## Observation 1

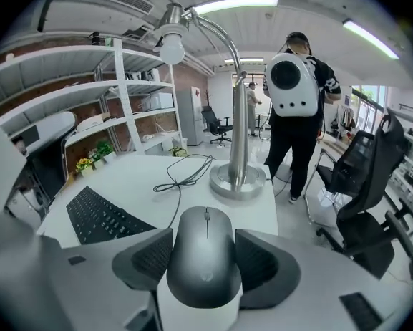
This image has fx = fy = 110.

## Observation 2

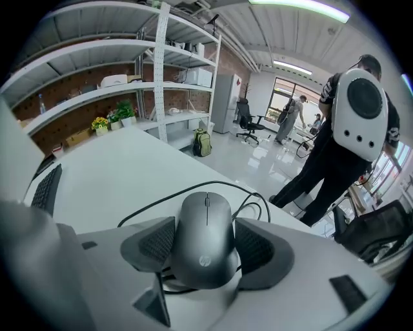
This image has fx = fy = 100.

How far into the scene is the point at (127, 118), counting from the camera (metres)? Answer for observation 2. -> Approx. 0.79 meters
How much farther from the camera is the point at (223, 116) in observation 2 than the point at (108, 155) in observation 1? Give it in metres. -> 1.29 meters
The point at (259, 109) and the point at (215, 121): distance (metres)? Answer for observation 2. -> Approx. 3.06 meters
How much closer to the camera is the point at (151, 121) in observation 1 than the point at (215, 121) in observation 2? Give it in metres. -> 0.40 meters
